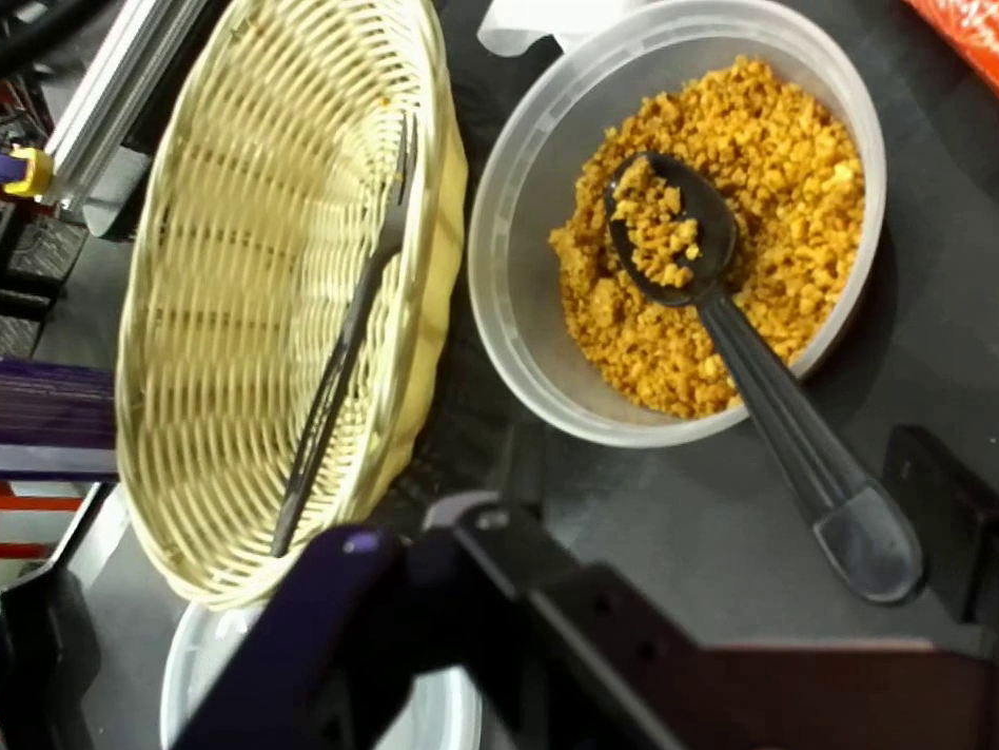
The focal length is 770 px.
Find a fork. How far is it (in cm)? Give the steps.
Pixel: (354, 332)
Edges: (282, 555), (414, 143)
Apparent size = √((414 − 282)² + (555 − 143)²) = 433 px
Actual size ≈ 16.0 cm
Depth = focal length × actual size / apparent size = 770 × 16.0 / 433 = 28.5 cm
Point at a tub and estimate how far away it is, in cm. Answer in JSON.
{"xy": [521, 294], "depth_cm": 24.2}
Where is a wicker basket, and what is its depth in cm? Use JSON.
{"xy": [220, 263], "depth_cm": 32.2}
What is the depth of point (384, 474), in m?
0.24
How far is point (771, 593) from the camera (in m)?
0.21
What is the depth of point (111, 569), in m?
0.41
